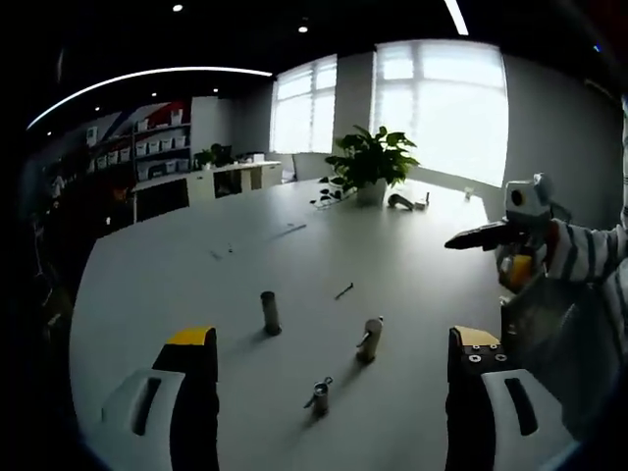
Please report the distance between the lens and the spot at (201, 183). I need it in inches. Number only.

92.5

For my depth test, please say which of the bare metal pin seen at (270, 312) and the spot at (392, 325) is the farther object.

spot at (392, 325)

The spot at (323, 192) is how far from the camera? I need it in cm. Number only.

81.7

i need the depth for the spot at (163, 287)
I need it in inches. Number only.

12.5

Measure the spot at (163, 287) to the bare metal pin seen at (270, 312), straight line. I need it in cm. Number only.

27.0

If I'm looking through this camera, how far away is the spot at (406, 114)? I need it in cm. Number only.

212.3

